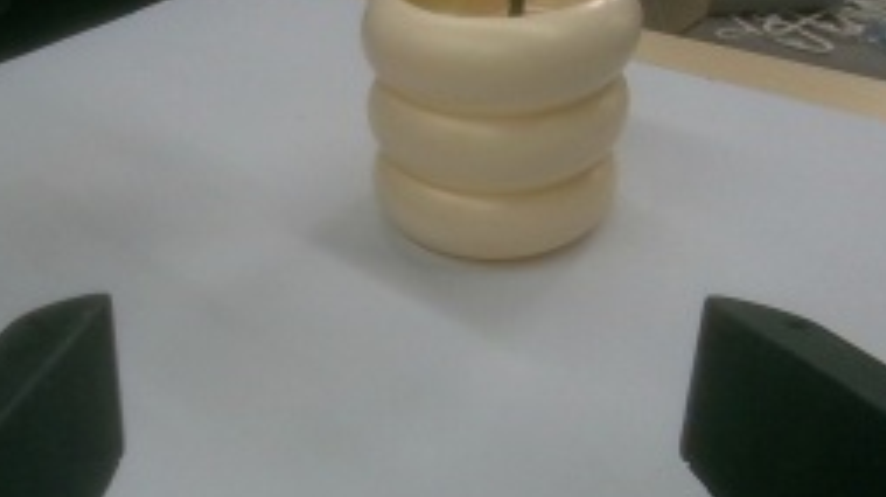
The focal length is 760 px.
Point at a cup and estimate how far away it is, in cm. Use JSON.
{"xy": [499, 103], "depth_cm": 26.0}
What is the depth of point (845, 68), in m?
1.80
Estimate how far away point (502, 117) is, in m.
0.27
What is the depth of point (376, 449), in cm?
24.3
